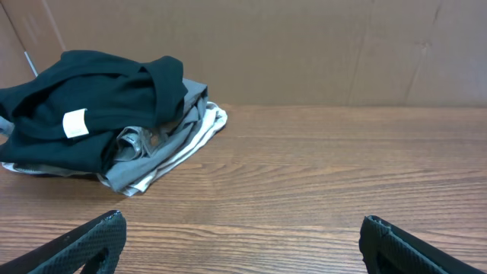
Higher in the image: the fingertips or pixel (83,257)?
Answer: The fingertips.
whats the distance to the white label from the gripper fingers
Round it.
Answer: 30 cm.
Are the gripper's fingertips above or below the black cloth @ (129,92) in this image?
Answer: Below.
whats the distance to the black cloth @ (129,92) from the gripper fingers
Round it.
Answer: 30 cm.
